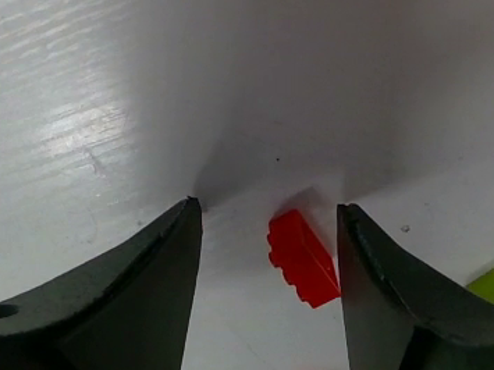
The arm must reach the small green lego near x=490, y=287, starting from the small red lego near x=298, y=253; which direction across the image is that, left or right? Right.
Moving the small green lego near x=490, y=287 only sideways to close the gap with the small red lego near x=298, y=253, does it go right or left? Left.
